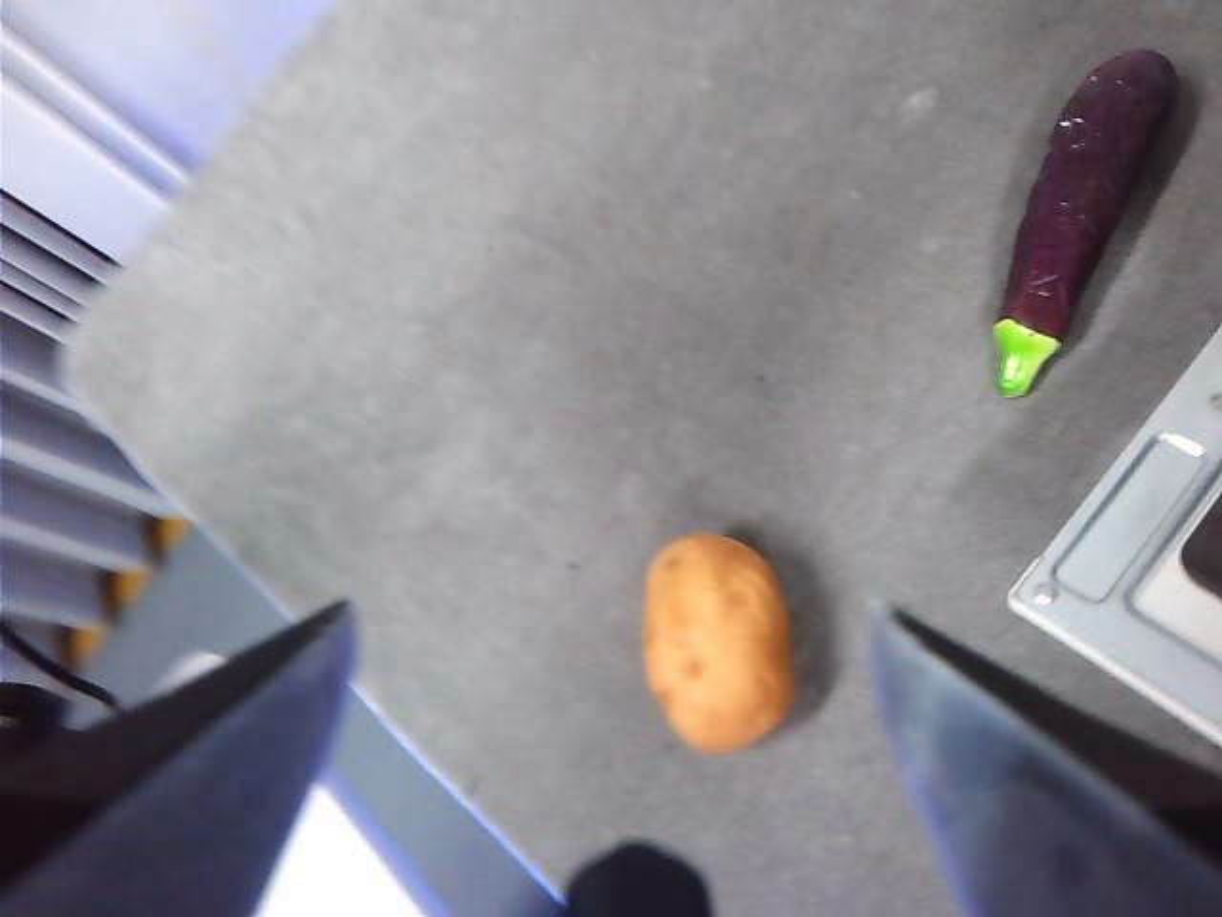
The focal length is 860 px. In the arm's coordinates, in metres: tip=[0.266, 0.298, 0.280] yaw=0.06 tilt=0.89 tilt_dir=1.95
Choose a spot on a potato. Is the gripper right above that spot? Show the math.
Potato: pixel (720, 640)
Spot straight below the gripper: (849, 789)
Error right in the picture ≈ -0.037 m
Error up in the picture ≈ 0.050 m
Picture right, in the arm's axes = (cos(yaw), sin(yaw)) = (cos(0.06), sin(0.06)) = (0.998, 0.060)
Picture up, in the arm's axes = (-sin(yaw), cos(yaw)) = (-0.060, 0.998)
Move = error right × picture right + error up × picture up = -0.037 × (0.998, 0.060) + 0.050 × (-0.060, 0.998) = (-0.040, 0.048) m
New position = tip + move = (0.266, 0.298) + (-0.040, 0.048) = (0.226, 0.346) m
Length of the move = √((-0.040)² + 0.048²) = 0.062 m
Lined up (within 0.02 m)? 0.062 ≥ 0.02, so no
